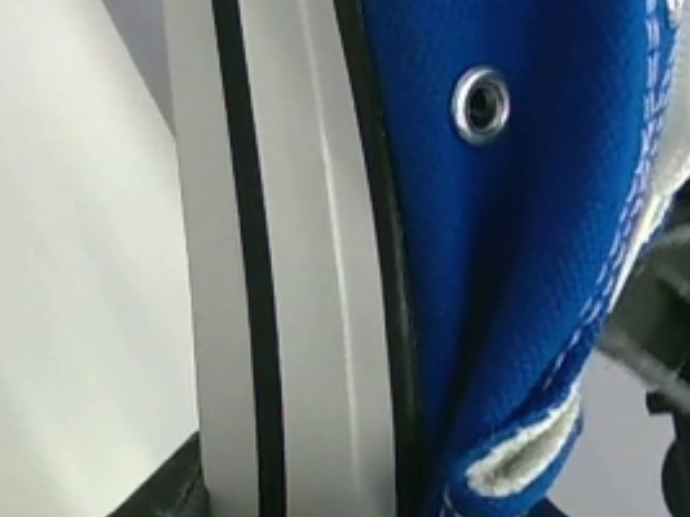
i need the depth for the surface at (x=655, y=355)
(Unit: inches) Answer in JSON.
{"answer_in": 10.9}
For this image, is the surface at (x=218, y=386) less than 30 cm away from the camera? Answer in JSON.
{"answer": true}
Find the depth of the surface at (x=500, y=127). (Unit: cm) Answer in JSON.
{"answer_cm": 10.6}
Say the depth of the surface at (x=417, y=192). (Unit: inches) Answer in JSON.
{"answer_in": 4.2}
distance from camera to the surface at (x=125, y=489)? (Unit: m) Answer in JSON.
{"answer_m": 0.577}
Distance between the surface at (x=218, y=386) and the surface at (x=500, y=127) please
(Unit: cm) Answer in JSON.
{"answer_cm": 4.3}
